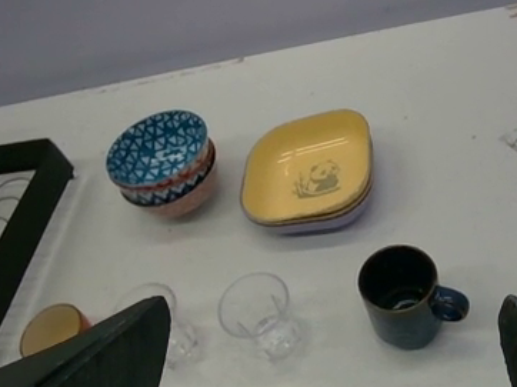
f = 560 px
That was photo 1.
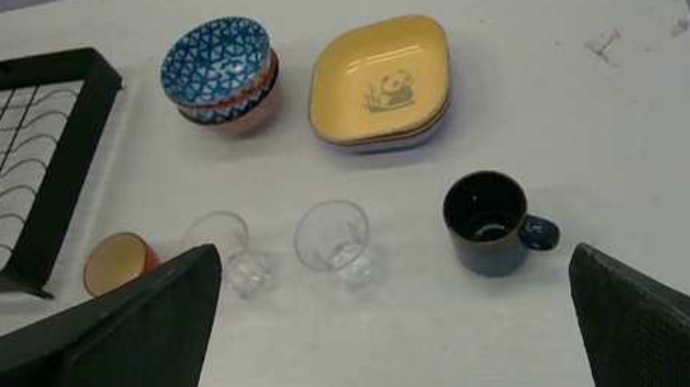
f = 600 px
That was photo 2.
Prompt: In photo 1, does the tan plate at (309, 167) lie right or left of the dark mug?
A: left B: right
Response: A

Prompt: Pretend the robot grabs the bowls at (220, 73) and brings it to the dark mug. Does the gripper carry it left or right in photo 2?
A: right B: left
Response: A

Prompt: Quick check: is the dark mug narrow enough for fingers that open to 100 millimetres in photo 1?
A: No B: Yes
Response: B

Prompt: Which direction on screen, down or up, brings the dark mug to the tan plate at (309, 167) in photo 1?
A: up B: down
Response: A

